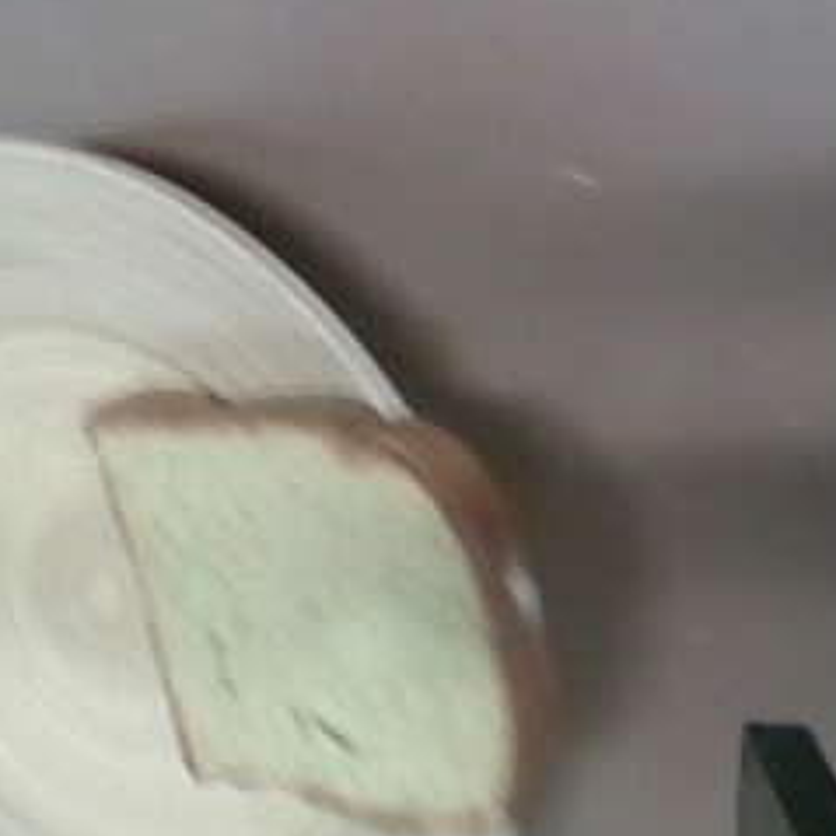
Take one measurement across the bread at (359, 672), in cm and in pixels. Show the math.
Actual size ≈ 11.2 cm
Endpoints: (281, 400), (405, 830)
Apparent size = √((405 - 281)² + (830 - 400)²) = 448 px
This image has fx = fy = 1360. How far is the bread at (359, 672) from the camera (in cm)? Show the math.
Depth = focal length · actual size / apparent size = 1360 · 11.2 / 448 = 34.0 cm
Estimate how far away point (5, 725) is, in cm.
45.4
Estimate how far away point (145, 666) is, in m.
0.425
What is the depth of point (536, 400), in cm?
36.0
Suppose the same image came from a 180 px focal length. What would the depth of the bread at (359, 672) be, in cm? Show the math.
Depth = focal length · actual size / apparent size = 180 · 11.2 / 448 = 4.5 cm
